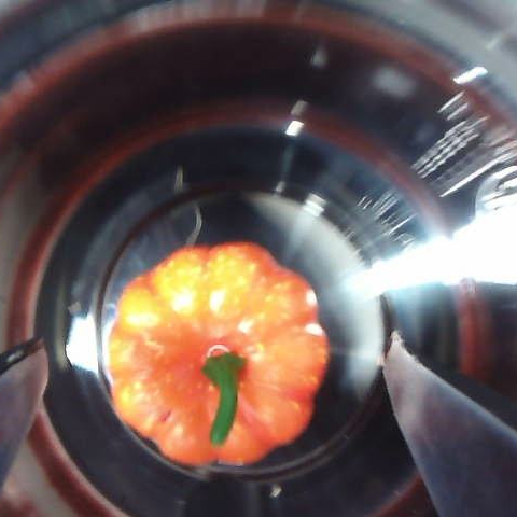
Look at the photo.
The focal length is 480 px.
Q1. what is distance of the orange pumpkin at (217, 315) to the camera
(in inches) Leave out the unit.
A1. 6.1

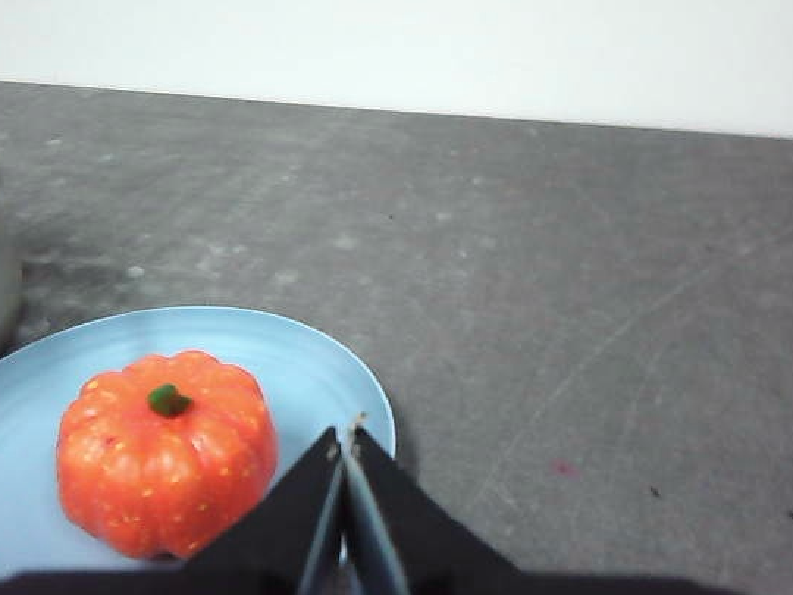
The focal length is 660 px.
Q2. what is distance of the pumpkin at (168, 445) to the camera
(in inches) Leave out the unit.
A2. 8.9

